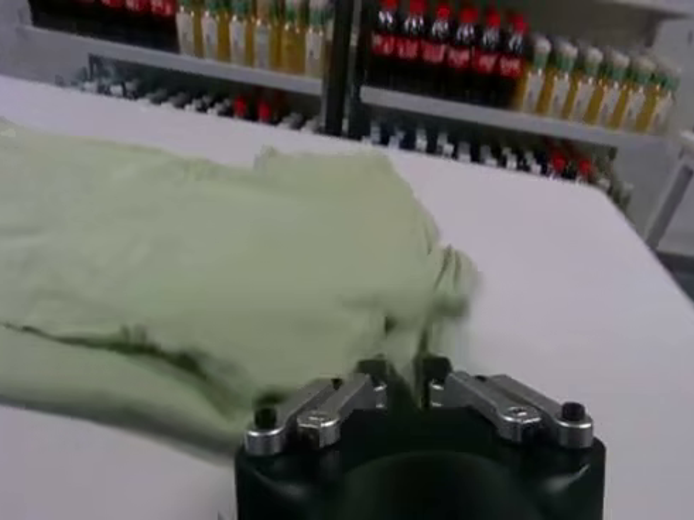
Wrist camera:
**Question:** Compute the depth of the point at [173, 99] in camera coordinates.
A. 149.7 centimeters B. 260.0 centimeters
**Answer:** A

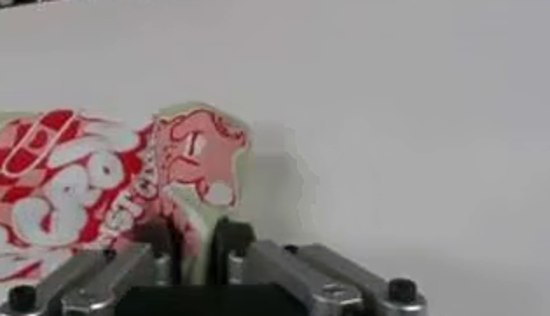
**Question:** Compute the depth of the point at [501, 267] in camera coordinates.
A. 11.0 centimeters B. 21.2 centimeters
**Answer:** B

